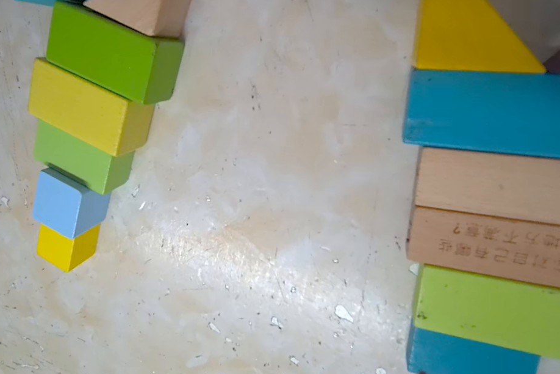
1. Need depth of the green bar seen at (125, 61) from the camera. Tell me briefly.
0.197 m from the camera.
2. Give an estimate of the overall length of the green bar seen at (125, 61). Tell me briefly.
0.067 m or so.
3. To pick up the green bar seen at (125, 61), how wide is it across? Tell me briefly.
Roughly 0.030 m.
